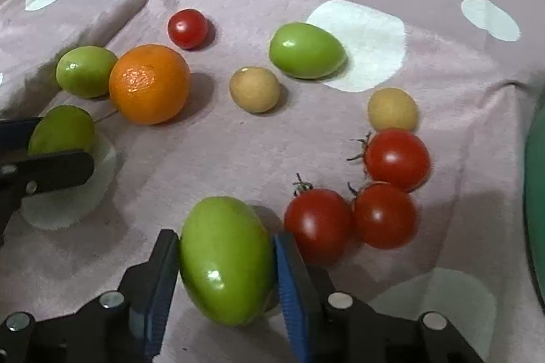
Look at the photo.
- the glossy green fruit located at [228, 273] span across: 31 mm.
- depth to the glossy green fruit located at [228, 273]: 96 mm.
